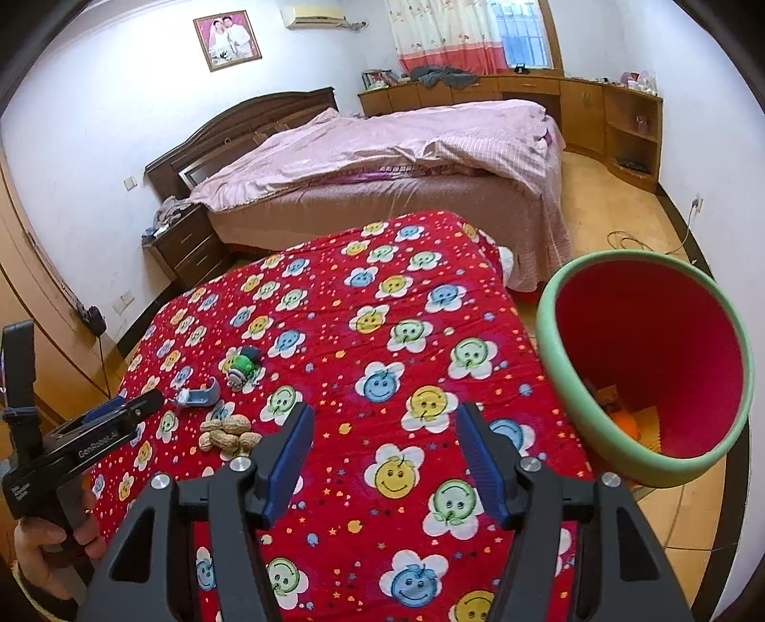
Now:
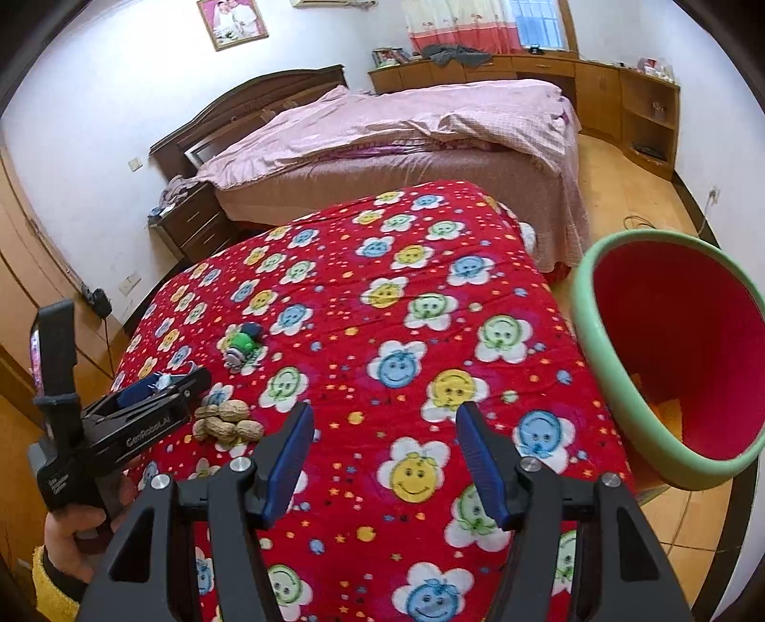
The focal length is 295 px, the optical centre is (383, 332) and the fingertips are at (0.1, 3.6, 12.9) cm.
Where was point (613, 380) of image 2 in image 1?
[571, 392]
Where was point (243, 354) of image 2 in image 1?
[244, 374]
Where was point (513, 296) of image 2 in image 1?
[482, 320]
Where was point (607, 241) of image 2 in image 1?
[574, 264]
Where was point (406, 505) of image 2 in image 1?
[388, 500]
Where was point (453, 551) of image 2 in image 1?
[430, 540]
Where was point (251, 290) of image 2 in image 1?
[248, 316]
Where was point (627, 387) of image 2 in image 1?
[584, 398]
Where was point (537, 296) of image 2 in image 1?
[504, 319]
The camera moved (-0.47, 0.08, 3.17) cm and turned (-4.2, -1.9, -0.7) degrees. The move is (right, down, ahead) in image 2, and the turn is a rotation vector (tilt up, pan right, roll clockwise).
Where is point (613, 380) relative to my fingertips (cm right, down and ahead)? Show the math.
In image 1: (571, 392)
Lens distortion: too large to triangulate
Depth ≈ 13.2 cm
Right of the camera ≈ 13.5 cm
Down from the camera ≈ 2.8 cm
Offset = (right, down, depth) - fingertips = (13.5, 2.8, 13.2) - (0.1, 3.6, 12.9) = (13.4, -0.8, 0.3) cm
Between the fingers? no
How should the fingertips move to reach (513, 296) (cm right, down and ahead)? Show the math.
In image 1: (482, 320)
Lens distortion: too large to triangulate
Depth ≈ 20.0 cm
Right of the camera ≈ 9.6 cm
Down from the camera ≈ -2.7 cm
Offset = (right, down, depth) - fingertips = (9.6, -2.7, 20.0) - (0.1, 3.6, 12.9) = (9.5, -6.3, 7.1) cm
Between the fingers? no
